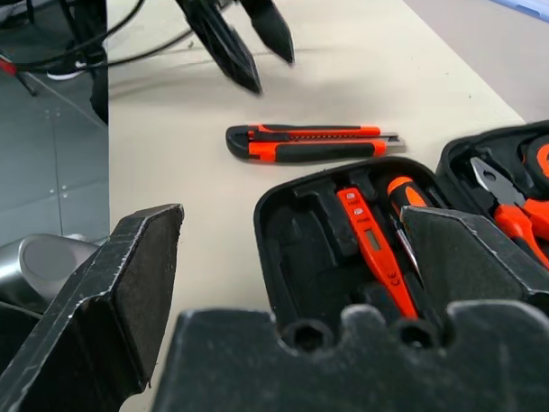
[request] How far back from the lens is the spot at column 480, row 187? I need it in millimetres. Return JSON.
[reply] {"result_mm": 263}
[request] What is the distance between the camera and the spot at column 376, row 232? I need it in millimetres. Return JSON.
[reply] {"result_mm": 243}
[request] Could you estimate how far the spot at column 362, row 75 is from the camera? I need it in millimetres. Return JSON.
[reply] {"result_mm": 374}
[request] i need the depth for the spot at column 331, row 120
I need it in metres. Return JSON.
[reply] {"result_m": 0.334}
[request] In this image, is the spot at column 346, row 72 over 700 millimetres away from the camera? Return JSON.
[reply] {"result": false}
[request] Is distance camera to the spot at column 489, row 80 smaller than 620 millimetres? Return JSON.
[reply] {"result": true}
